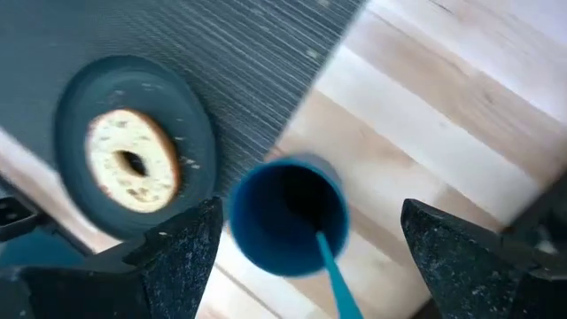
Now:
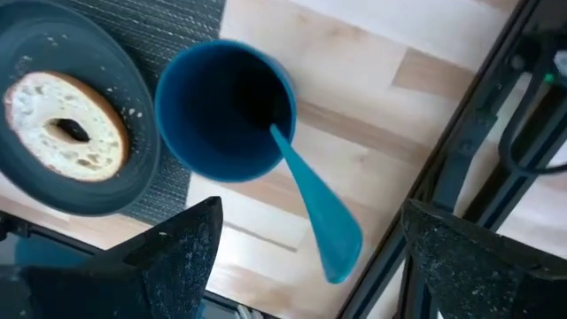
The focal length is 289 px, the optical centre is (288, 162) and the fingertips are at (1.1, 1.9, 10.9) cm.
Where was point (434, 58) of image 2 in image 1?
[472, 203]
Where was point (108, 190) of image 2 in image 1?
[145, 221]
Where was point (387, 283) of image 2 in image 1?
out of view
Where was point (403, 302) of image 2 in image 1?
out of view
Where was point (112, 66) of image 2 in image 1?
[187, 119]
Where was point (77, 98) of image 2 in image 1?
[150, 140]
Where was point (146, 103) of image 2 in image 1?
[207, 159]
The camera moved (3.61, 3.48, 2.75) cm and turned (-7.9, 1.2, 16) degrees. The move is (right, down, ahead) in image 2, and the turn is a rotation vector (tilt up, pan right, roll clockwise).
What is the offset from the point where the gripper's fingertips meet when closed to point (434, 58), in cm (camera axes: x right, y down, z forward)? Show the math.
In image 1: (472, 203)
Lens distortion: small
With the camera's turn undone = (472, 203) rotated by (7.9, -1.2, -16) degrees = (463, 112)
Parallax in y = 112 - 58 = 54 px
Pixels from centre = 112 - 162 = -50 px
Depth = (focal length * move down - pixels from centre * move ahead) / parallax = (289 * 3.48 - (-50) * 2.75) / 54 = (1005.72 - (-137.5)) / 54 = 1143.22 / 54 = 21.2 cm
Right of the camera: about 10.8 cm
Down from the camera: about -7.8 cm
Offset = (right, down, depth) - fingertips = (10.8, -7.8, 21.2) - (1.1, 1.9, 10.9) = (9.7, -9.7, 10.3) cm
Would the fingertips close on that exact spot? no
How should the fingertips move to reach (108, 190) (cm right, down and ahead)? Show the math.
In image 1: (145, 221)
Lens distortion: small
With the camera's turn undone = (145, 221) rotated by (7.9, -1.2, -16) degrees = (158, 218)
Parallax in x = 158 - 108 = 50 px
Pixels from centre = 158 - 288 = -130 px
Depth = (focal length * move right - pixels from centre * move ahead) / parallax = (289 * 3.61 - (-130) * 2.75) / 50 = (1043.29 - (-357.5)) / 50 = 1400.79 / 50 = 28.0 cm
Right of the camera: about -17.6 cm
Down from the camera: about 2.8 cm
Offset = (right, down, depth) - fingertips = (-17.6, 2.8, 28.0) - (1.1, 1.9, 10.9) = (-18.7, 0.9, 17.1) cm
Would the fingertips close on that exact spot? no
